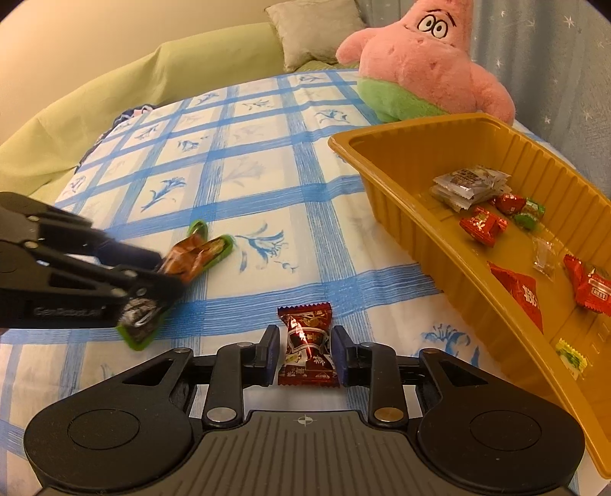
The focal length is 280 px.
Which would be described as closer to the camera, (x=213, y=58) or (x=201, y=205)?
(x=201, y=205)

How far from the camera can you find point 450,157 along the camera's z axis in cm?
23.9

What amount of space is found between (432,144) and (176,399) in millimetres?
263

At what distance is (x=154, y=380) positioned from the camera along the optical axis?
0.241 ft

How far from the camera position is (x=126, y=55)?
1.01 m

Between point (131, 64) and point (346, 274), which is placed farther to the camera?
point (131, 64)

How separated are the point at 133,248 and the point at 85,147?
1617 mm

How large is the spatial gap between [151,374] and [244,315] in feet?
0.38

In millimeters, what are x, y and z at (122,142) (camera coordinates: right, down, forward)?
(-368, -246, 450)

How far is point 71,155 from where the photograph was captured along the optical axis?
1176 mm

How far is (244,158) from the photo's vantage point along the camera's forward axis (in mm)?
324

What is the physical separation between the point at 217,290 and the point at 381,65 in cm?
30.2

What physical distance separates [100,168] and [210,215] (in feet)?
1.06

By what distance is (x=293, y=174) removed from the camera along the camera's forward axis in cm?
28.8

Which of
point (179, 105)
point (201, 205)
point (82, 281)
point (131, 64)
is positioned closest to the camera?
point (82, 281)

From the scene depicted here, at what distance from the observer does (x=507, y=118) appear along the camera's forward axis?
238 millimetres

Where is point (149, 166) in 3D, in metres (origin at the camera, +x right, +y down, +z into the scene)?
(-0.223, -0.139, 0.350)

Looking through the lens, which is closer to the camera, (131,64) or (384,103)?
(384,103)

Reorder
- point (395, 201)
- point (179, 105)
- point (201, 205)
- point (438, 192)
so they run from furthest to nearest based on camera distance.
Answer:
point (179, 105)
point (201, 205)
point (438, 192)
point (395, 201)

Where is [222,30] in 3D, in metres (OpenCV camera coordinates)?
(-0.411, -1.163, 1.020)

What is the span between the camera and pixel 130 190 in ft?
1.04

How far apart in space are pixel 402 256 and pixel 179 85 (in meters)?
1.41

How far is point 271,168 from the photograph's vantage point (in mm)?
301
